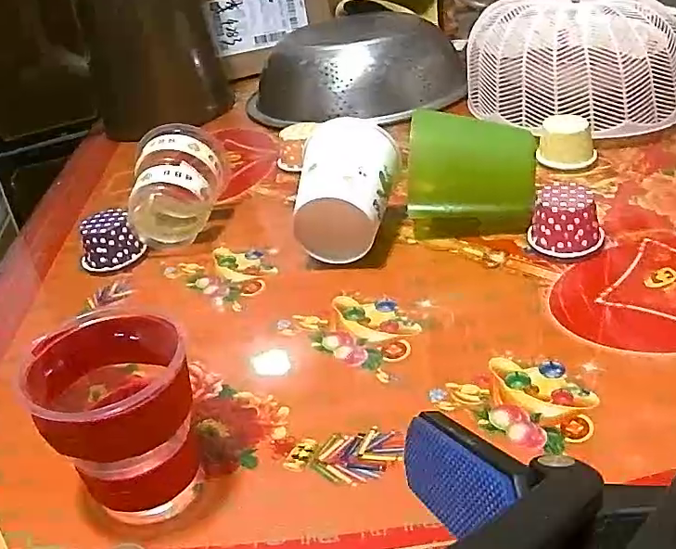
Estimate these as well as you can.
Work out whether the spot at x=293, y=57 or the spot at x=229, y=273 is the more distant one.
=> The more distant is the spot at x=293, y=57.
Work out whether the spot at x=181, y=307 or the spot at x=17, y=428 is the more distant one.
=> The more distant is the spot at x=181, y=307.
Work out whether the spot at x=298, y=68 or the spot at x=156, y=509 is the more distant one.
=> The more distant is the spot at x=298, y=68.
distance camera the spot at x=94, y=473
=> Close to 10.1 inches.
The spot at x=229, y=273 from the spot at x=156, y=509, distance?
=> I get 7.9 inches.
